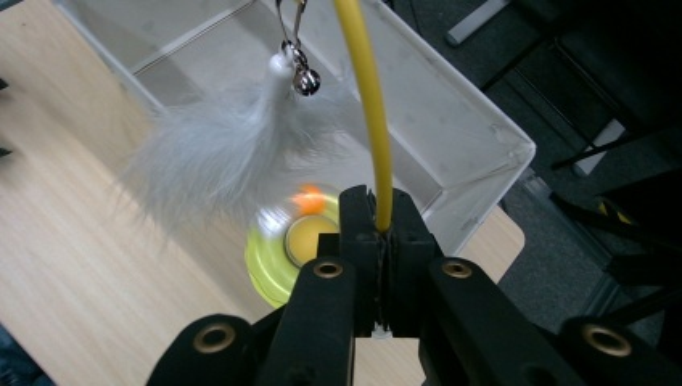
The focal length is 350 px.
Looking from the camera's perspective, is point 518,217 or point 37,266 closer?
point 37,266

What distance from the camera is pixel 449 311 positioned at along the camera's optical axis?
0.202 feet

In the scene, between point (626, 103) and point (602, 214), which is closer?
point (626, 103)

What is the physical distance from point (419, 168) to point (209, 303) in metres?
0.367

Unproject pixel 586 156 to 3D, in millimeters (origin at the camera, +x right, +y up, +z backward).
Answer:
(895, 130, -1263)

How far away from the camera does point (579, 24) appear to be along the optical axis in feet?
3.607

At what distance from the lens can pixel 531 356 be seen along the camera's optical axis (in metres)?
0.050

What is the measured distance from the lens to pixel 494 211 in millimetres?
577

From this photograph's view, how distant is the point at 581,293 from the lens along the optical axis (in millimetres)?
1273

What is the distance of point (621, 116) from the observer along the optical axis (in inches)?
42.37

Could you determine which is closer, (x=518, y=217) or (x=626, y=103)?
(x=626, y=103)

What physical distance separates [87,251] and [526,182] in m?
1.381

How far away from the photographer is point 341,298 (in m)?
0.065

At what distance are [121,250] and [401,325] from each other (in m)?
0.479

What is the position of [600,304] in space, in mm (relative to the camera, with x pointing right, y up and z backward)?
(959, -414, -1278)

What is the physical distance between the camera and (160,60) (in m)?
0.522

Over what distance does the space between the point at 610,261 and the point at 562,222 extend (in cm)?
24.0
